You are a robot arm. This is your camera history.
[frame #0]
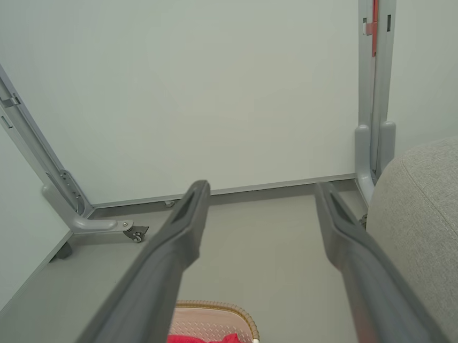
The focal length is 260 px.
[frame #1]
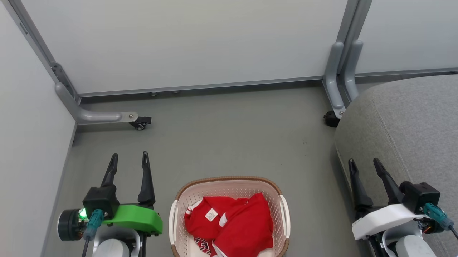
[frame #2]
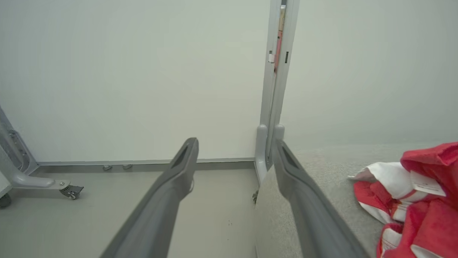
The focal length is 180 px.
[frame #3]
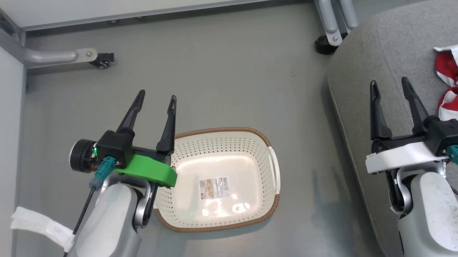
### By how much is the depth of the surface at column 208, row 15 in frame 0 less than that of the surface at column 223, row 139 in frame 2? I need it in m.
0.118 m

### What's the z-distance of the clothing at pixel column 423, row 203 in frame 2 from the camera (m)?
0.186 m

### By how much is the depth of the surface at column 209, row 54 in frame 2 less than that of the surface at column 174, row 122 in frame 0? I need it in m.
0.198 m

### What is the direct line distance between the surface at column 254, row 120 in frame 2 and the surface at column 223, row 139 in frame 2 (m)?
0.146 m

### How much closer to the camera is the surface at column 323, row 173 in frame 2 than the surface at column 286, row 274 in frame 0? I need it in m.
0.323 m

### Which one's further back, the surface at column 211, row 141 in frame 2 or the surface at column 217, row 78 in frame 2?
the surface at column 211, row 141 in frame 2

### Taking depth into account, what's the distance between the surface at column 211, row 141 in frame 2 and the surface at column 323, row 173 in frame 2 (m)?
0.483 m

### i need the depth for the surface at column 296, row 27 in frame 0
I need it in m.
0.599 m

